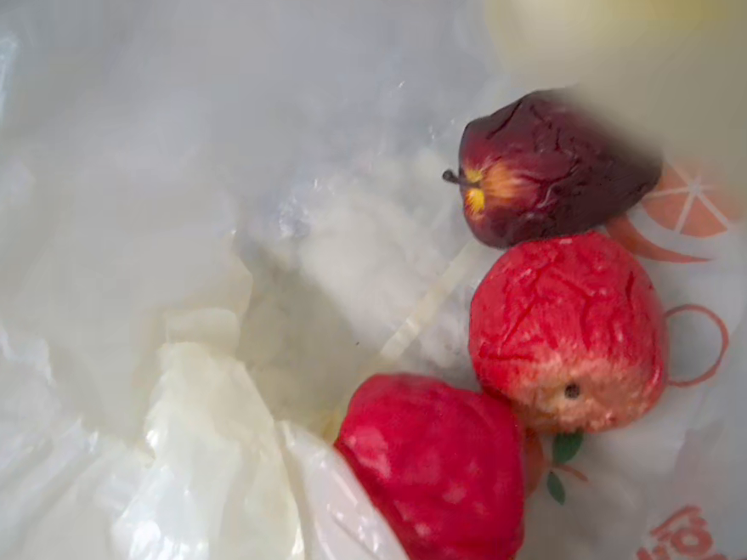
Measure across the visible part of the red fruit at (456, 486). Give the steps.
Actual size ≈ 6.0 cm
Edges: (342, 452), (523, 506)
Apparent size = √((523 − 342)² + (506 − 452)²) = 189 px
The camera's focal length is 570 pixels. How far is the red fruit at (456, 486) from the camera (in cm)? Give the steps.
Distance from the camera = focal length × actual size ÷ apparent size = 570 × 6.0 ÷ 189 = 18.1 cm
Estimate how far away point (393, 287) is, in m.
0.273
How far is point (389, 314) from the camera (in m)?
0.270
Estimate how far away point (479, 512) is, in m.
0.179
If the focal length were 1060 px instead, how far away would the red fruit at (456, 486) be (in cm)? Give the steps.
Distance from the camera = focal length × actual size ÷ apparent size = 1060 × 6.0 ÷ 189 = 33.7 cm
